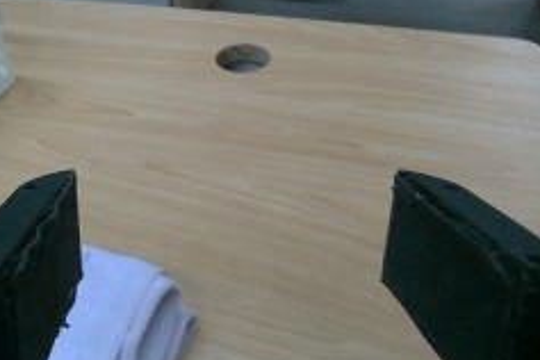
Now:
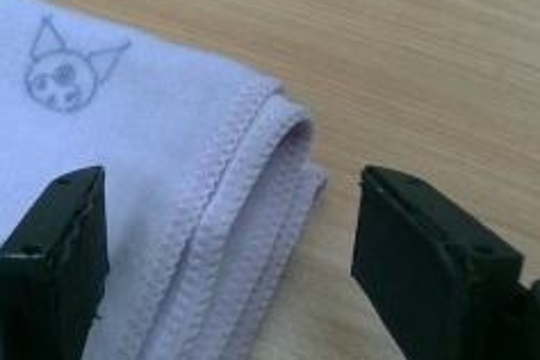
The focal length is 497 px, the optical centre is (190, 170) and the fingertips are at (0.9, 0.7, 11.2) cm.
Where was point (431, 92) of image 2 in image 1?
[257, 262]
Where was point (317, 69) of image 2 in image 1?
[196, 254]
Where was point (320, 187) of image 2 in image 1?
[191, 321]
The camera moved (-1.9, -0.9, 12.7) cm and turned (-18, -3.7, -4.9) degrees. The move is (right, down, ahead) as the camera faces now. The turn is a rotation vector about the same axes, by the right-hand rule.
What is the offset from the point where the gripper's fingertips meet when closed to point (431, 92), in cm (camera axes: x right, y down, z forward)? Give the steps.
Match in image 1: (257, 262)
Lens distortion: small
With the camera's turn undone = (257, 262) rotated by (18, 3.7, 4.9) degrees = (288, 112)
Parallax in x = 288 - 431 = -143 px
Pixels from centre = 288 - 190 = 98 px
Depth = (focal length × move right - pixels from centre × move ahead) / parallax = (497 × (-1.9) - 98 × 12.7) / (-143) = (-944.3 - 1244.6) / (-143) = -2188.9 / (-143) = 15.3 cm
Right of the camera = (x - centre x) × depth / focal length = (431 - 190) × 15.3 / 497 = 7.4 cm
Down from the camera = (y - centre y) × depth / focal length = (92 - 170) × 15.3 / 497 = -2.4 cm
Offset = (right, down, depth) - fingertips = (7.4, -2.4, 15.3) - (0.9, 0.7, 11.2) = (6.5, -3.1, 4.1) cm
Between the fingers? no
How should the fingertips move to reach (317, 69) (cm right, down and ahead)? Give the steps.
Match in image 1: (196, 254)
Lens distortion: small
With the camera's turn undone = (196, 254) rotated by (18, 3.7, 4.9) degrees = (228, 98)
Parallax in x = 228 - 317 = -89 px
Pixels from centre = 228 - 190 = 38 px
Depth = (focal length × move right - pixels from centre × move ahead) / parallax = (497 × (-1.9) - 38 × 12.7) / (-89) = (-944.3 - 482.6) / (-89) = -1426.9 / (-89) = 16.0 cm
Right of the camera = (x - centre x) × depth / focal length = (317 - 190) × 16.0 / 497 = 4.1 cm
Down from the camera = (y - centre y) × depth / focal length = (69 - 170) × 16.0 / 497 = -3.3 cm
Offset = (right, down, depth) - fingertips = (4.1, -3.3, 16.0) - (0.9, 0.7, 11.2) = (3.2, -4.0, 4.8) cm
Between the fingers? no
